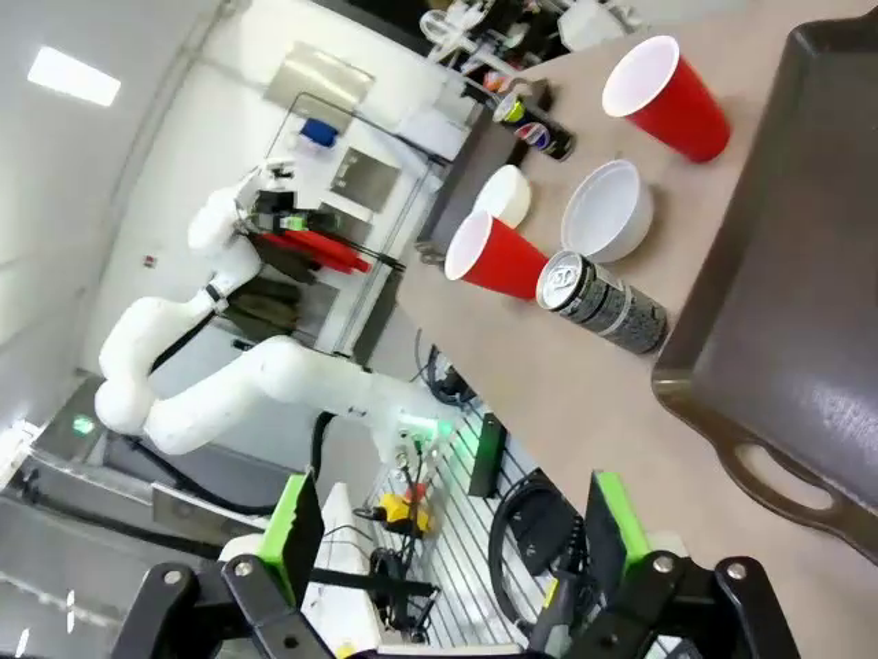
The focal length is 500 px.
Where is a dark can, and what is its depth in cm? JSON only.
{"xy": [578, 288], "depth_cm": 36.6}
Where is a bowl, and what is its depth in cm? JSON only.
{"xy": [596, 218], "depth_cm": 52.7}
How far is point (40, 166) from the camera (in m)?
2.382
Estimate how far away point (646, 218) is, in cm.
44.4
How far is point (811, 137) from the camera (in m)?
0.307
